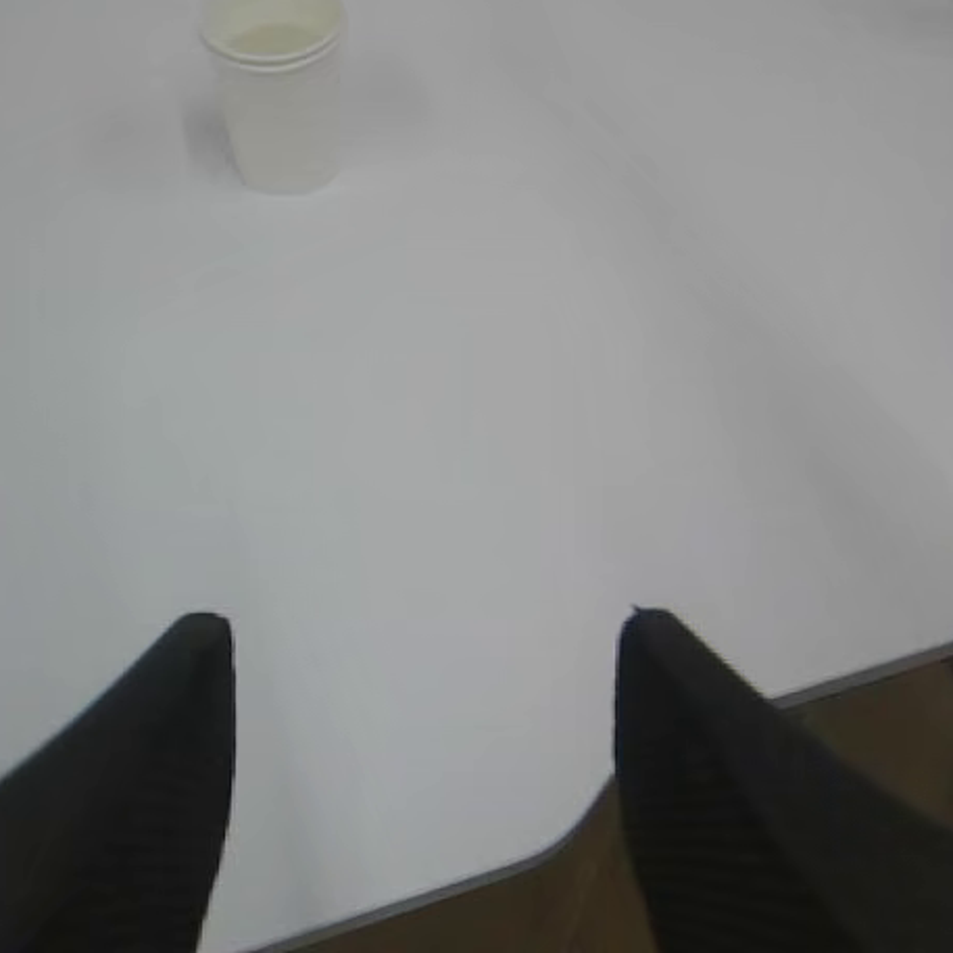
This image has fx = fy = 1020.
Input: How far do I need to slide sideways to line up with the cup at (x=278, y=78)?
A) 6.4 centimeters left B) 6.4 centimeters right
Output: A
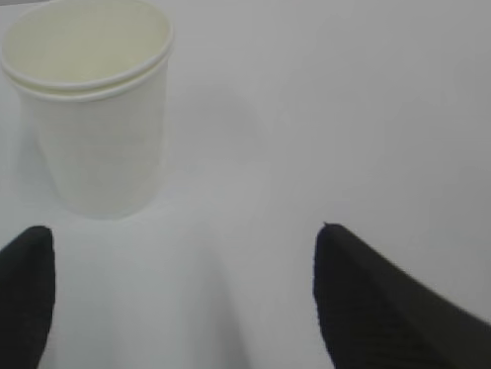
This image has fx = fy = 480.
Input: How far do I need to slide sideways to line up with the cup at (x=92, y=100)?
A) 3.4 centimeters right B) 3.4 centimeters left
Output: B
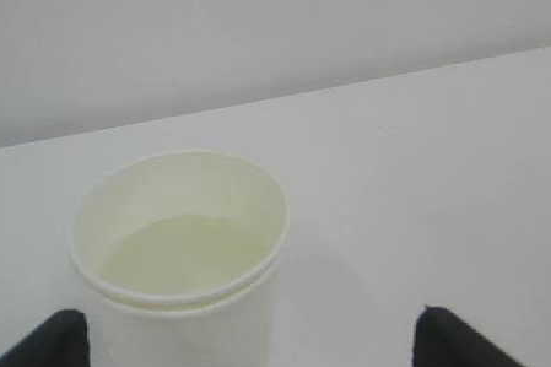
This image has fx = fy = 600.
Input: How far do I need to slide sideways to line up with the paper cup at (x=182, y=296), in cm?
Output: 1.8 centimeters left.
